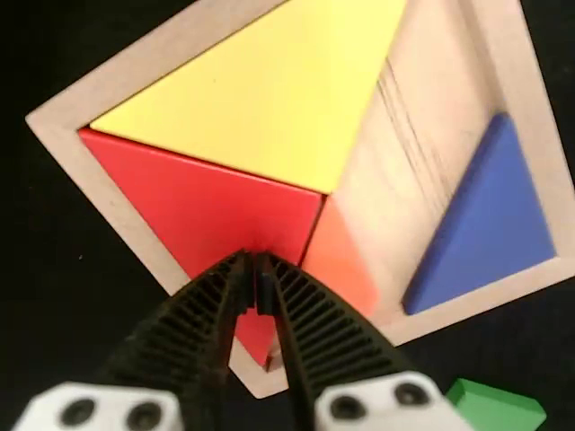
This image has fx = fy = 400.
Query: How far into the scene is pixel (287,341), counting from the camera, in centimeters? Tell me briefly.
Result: About 9.5 cm.
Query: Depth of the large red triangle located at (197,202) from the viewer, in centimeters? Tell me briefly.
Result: The large red triangle located at (197,202) sits about 11.4 cm away.
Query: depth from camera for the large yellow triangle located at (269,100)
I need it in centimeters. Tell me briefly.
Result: The camera is 10.1 cm from the large yellow triangle located at (269,100).
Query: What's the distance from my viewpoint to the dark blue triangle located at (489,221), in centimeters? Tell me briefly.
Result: Maybe 11.8 cm.
